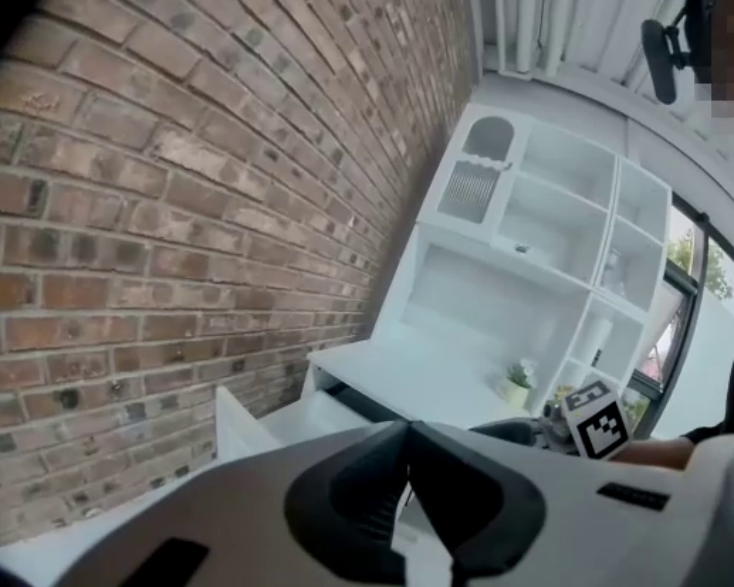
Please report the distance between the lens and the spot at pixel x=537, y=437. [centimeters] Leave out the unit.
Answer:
16.8
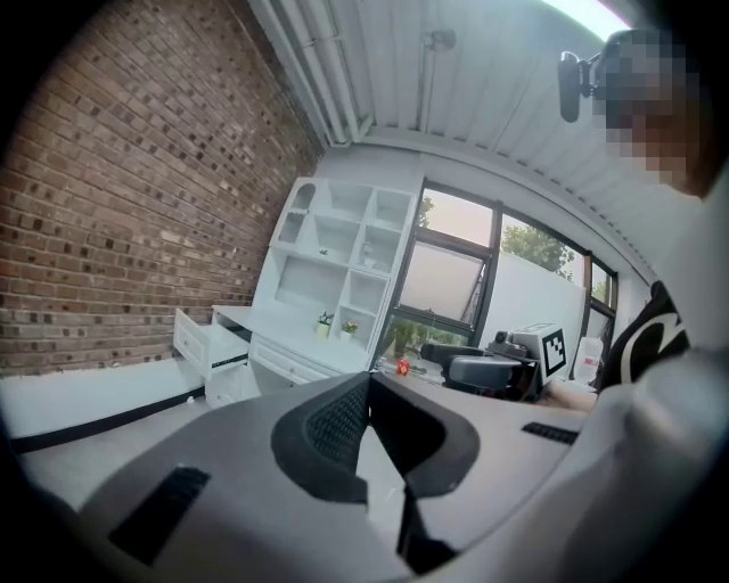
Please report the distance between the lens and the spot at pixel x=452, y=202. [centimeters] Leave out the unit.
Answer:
171.7
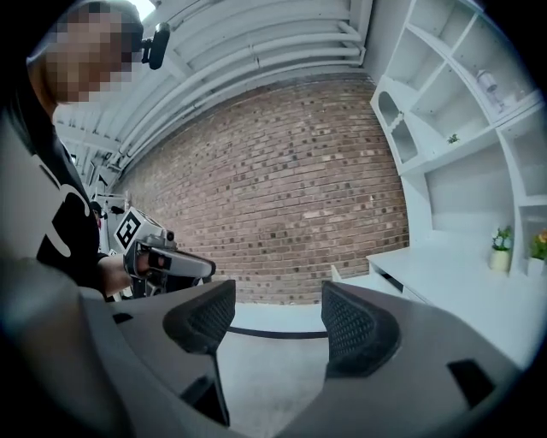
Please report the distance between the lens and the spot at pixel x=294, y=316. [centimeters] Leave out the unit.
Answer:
94.8
